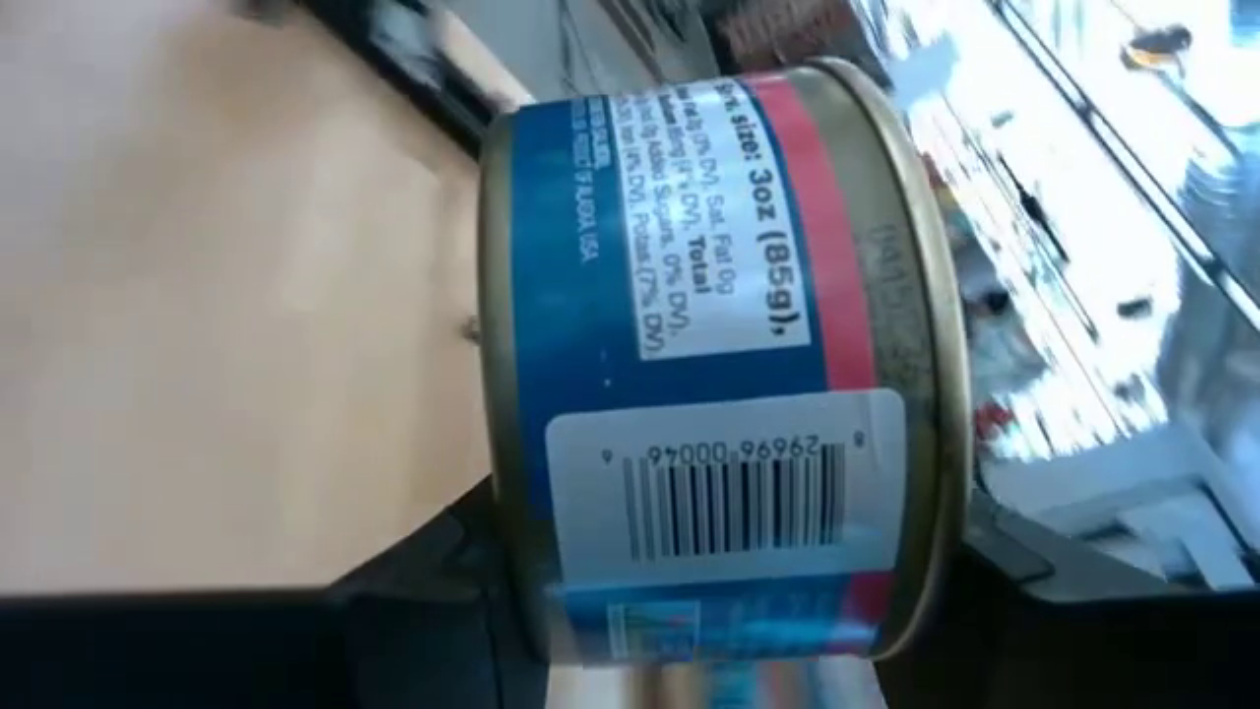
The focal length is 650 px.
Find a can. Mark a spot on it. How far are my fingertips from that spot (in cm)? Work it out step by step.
Where the fingertips would meet: at (693, 466), depth ≈ 10.9 cm
Can: at (723, 343), depth ≈ 6.4 cm
Forward = object depth − fingertip depth = 6.4 − 10.9 = -4.5 cm
Right of the fingertips ≈ -0.1 cm
Down from the fingertips ≈ -2.0 cm
Distance = √(forward² + right² + down²) = √((-4.5)² + (-0.1)² + (-2.0)²) = 4.9 cm
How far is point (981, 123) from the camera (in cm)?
366.7
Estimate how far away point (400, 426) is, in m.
0.388
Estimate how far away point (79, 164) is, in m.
0.286
